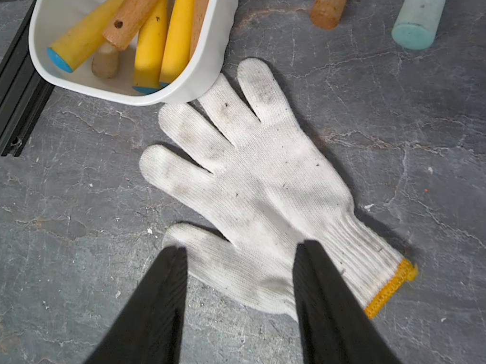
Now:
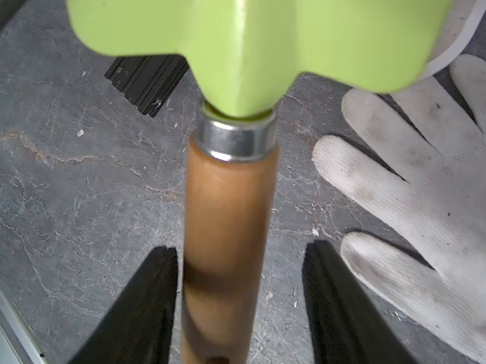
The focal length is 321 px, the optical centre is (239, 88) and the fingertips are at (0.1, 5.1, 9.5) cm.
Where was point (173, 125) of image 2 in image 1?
[35, 160]
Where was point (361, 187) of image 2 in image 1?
[177, 185]
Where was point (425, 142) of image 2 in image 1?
[221, 137]
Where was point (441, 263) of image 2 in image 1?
[233, 235]
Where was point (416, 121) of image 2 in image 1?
[214, 120]
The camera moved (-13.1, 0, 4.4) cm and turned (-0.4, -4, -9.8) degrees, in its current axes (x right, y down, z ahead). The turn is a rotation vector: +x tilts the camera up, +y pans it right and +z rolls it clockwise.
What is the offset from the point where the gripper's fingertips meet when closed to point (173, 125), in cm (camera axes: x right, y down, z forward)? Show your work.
In image 1: (35, 160)
Lens distortion: small
Corrected for the turn = (35, 160) rotated by (0.4, 4, 9.8) degrees = (57, 122)
Disparity in x = 57 - 173 = -116 px
Pixels from centre = 57 - 239 = -182 px
Depth = (focal length × move right - pixels from centre × move ahead) / disparity = (321 × (-13.1) - (-182) × 4.4) / (-116) = (-4205.1 - (-800.8)) / (-116) = -3404.3 / (-116) = 29.3 cm
Right of the camera ≈ -6.1 cm
Down from the camera ≈ 3.2 cm
From the fingertips = (right, down, depth) - fingertips = (-6.1, 3.2, 29.3) - (0.1, 5.1, 9.5) = (-6.2, -1.9, 19.8) cm
Between the fingers? no
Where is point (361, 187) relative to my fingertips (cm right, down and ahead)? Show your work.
In image 1: (177, 185)
Lens distortion: small
Corrected for the turn = (177, 185) rotated by (0.4, 4, 9.8) degrees = (185, 171)
Disparity in x = 185 - 361 = -176 px
Pixels from centre = 185 - 239 = -54 px
Depth = (focal length × move right - pixels from centre × move ahead) / disparity = (321 × (-13.1) - (-54) × 4.4) / (-176) = (-4205.1 - (-237.6)) / (-176) = -3967.5 / (-176) = 22.5 cm
Right of the camera ≈ 8.6 cm
Down from the camera ≈ 6.6 cm
From the fingertips = (right, down, depth) - fingertips = (8.6, 6.6, 22.5) - (0.1, 5.1, 9.5) = (8.5, 1.5, 13.0) cm
Between the fingers? no
